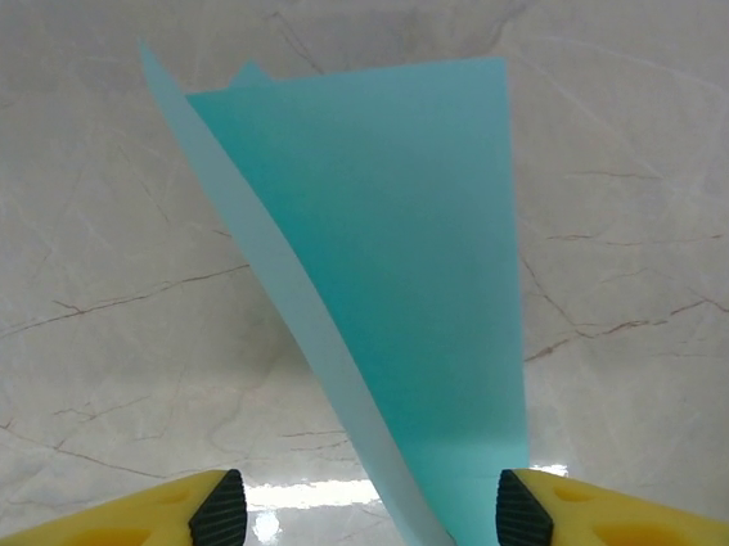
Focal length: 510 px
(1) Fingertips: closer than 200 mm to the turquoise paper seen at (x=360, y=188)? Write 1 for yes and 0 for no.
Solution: 1
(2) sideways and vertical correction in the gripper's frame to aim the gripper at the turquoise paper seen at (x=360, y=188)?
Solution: left by 2 mm, then up by 42 mm
